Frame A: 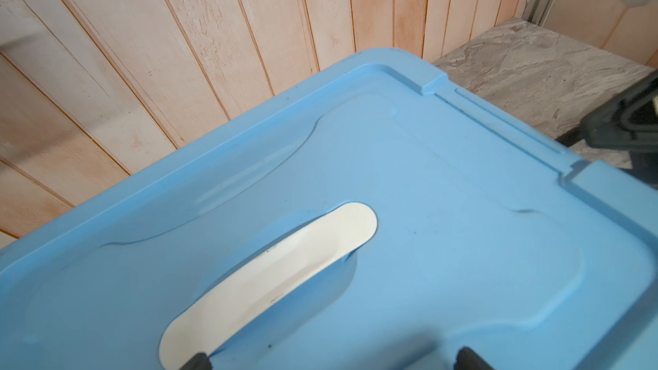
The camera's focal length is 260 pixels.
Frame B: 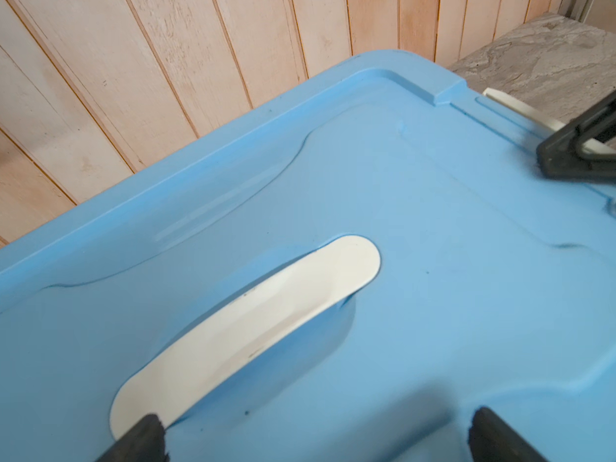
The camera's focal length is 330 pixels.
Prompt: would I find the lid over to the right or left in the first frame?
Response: right

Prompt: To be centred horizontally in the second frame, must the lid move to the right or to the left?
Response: left

